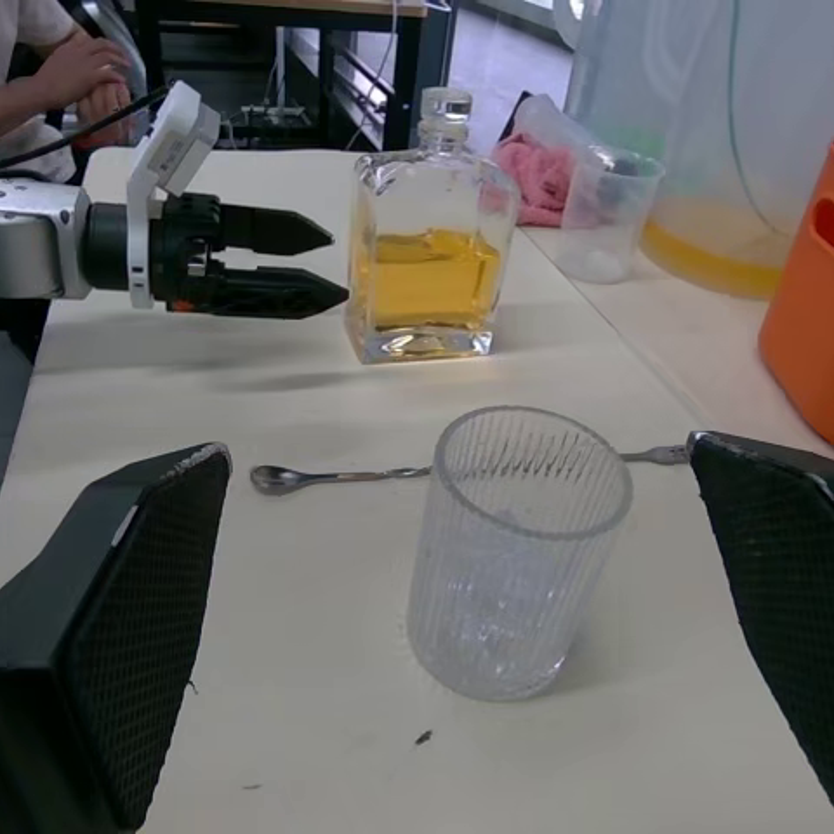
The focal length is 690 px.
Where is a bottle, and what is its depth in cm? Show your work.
Position in the image: (436, 207)
Edges: (425, 359), (443, 87)
Size in the image = √((443 - 425)² + (359 - 87)²) = 273 px
Physical size ≈ 16.2 cm
Distance = focal length · physical size / size in the image = 690 · 16.2 / 273 = 40.9 cm
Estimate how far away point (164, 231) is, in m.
0.367
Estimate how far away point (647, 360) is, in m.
0.482
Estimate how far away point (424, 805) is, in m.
0.229
